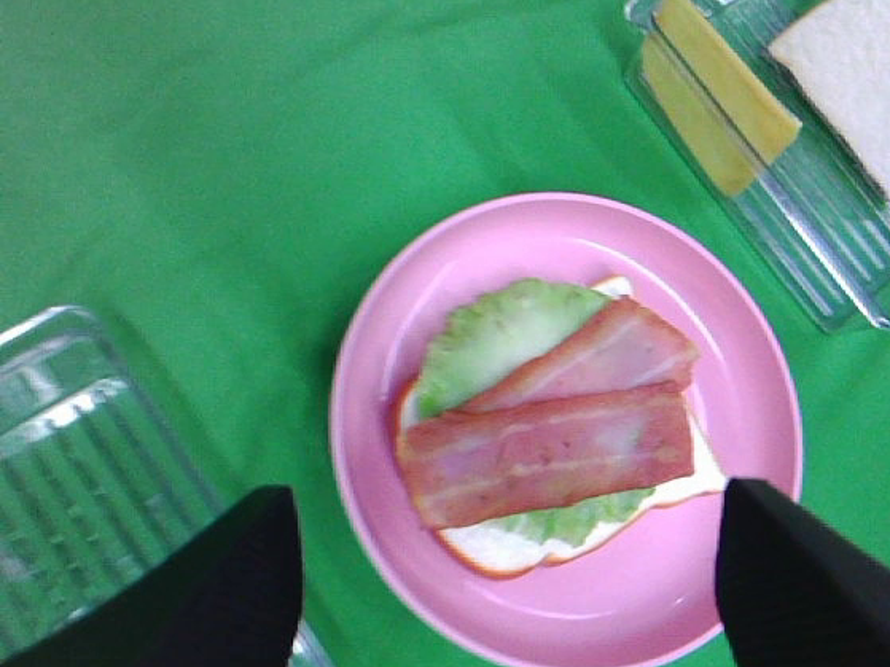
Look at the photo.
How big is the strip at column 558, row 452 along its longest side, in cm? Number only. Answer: 12.5
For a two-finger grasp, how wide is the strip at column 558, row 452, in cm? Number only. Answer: 4.3
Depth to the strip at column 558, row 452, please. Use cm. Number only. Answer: 33.1
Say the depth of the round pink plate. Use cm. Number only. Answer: 34.6
